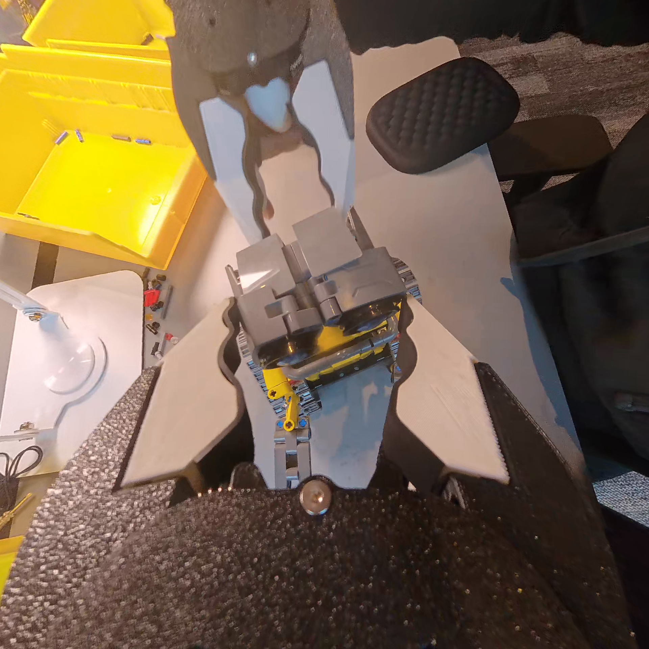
- hey which is further back, the black chair armrest located at (442, 112) or pixel (325, 406)
- the black chair armrest located at (442, 112)
- Tell me how much more distant pixel (16, 151) is than pixel (296, 302). Answer in mm.
- By about 254 millimeters.
- Estimate the extra distance from the camera to pixel (106, 17) compared with pixel (481, 103). Answer in mm.
- Pixel (106, 17) is farther by 59 millimeters.
- What's the camera depth reading for pixel (358, 131)? Answer in mm.
- I'd say 372 millimeters.
- How far off is pixel (16, 151) from the black chair armrest located at (442, 112)? Answer in mm.
- I'd say 577 millimeters.
- How far away from the viewer does pixel (439, 206) sit? Answer in mm.
- Its depth is about 332 millimeters.
